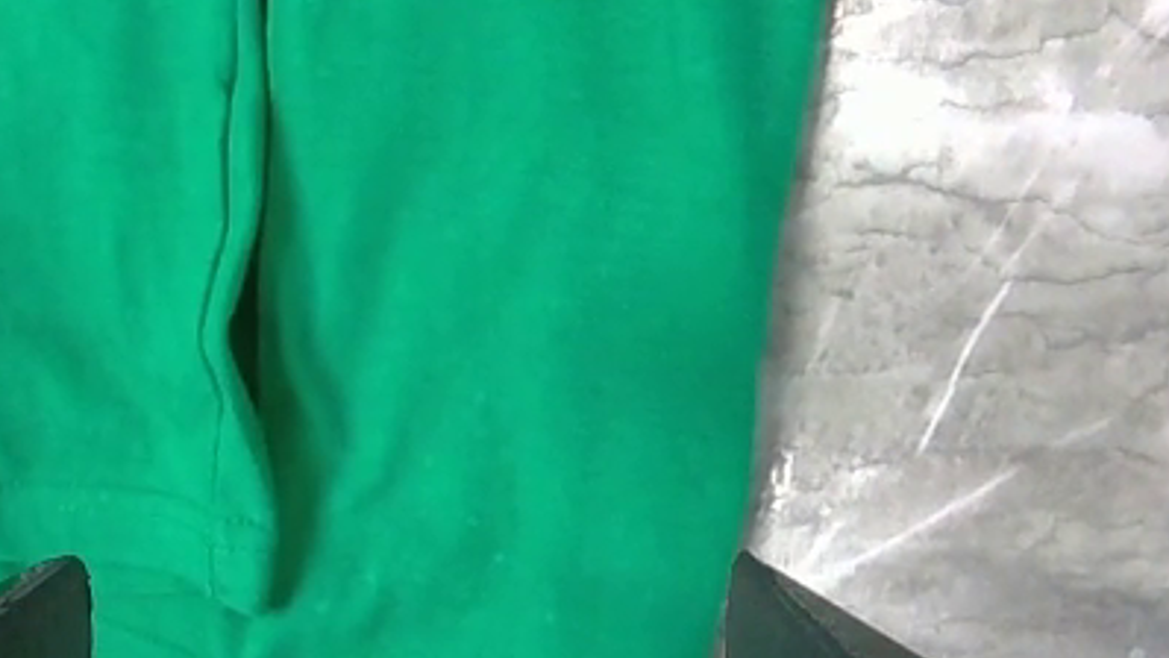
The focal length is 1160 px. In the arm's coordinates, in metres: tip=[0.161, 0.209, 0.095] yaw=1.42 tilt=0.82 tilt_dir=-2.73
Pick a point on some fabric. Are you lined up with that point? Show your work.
Fabric: pixel (345, 101)
Where the gripper would land if lowered straight down: (628, 475)
Gap right in the picture ≈ -0.059 m
Gap up in the picture ≈ 0.070 m
Picture right, in the arm's axes = (cos(yaw), sin(yaw)) = (cos(1.42), sin(1.42)) = (0.150, 0.989)
Picture up, in the arm's axes = (-sin(yaw), cos(yaw)) = (-0.989, 0.150)
Move = gap right × picture right + gap up × picture up = -0.059 × (0.150, 0.989) + 0.070 × (-0.989, 0.150) = (-0.078, -0.048) m
Target = tip + move = (0.161, 0.209) + (-0.078, -0.048) = (0.083, 0.161) m
Distance to move = √((-0.078)² + (-0.048)²) = 0.092 m
Lined up (within 0.02 m)? 0.092 ≥ 0.02, so no
